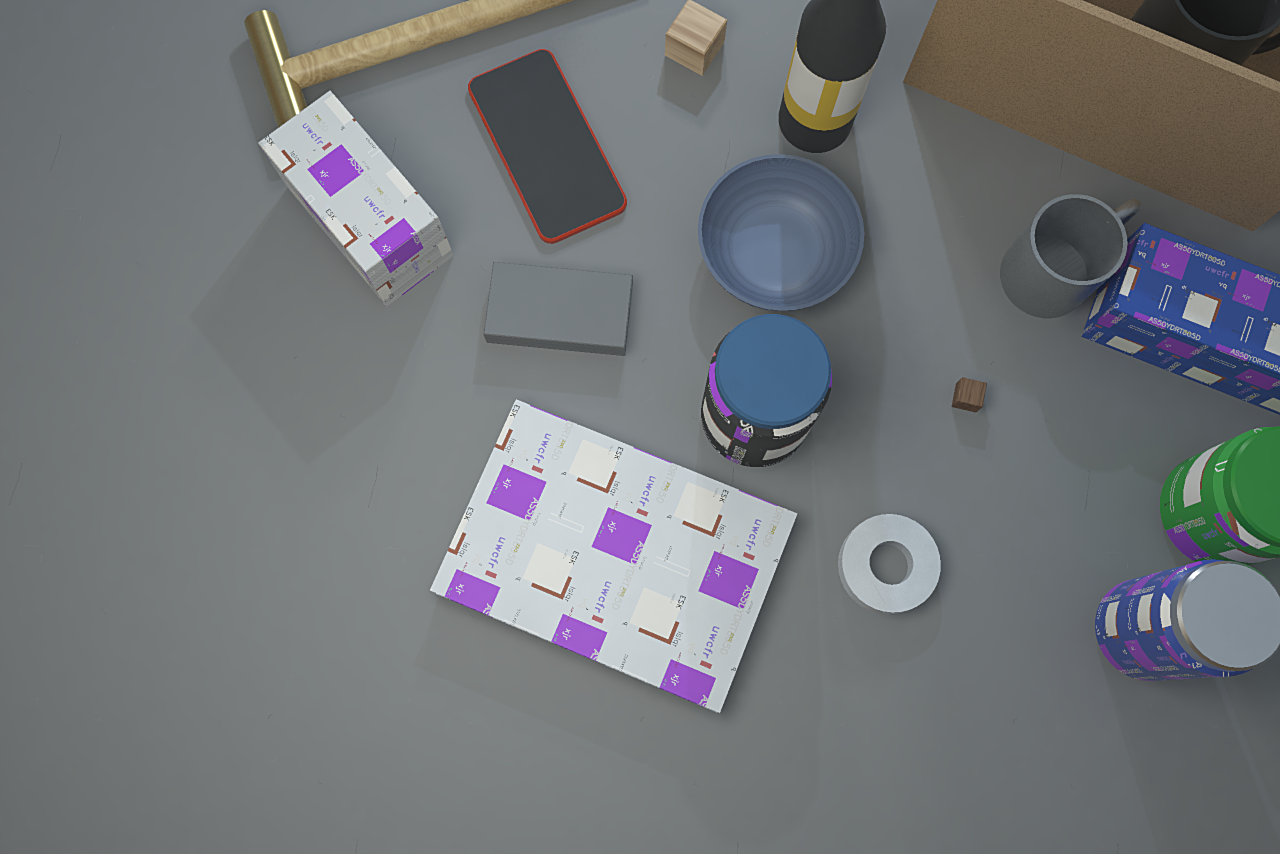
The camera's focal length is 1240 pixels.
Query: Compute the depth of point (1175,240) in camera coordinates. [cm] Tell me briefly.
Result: Maybe 90.2 cm.
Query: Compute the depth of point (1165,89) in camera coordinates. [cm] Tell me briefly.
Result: Maybe 86.6 cm.
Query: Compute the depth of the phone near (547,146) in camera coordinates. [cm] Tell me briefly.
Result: Maybe 98.2 cm.
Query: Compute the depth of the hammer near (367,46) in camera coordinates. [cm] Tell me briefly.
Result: Maybe 98.3 cm.
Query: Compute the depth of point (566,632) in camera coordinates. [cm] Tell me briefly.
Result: Maybe 87.6 cm.
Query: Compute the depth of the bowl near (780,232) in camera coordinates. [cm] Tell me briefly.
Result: Maybe 97.0 cm.
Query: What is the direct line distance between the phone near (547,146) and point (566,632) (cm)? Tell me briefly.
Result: It's about 38.4 cm.
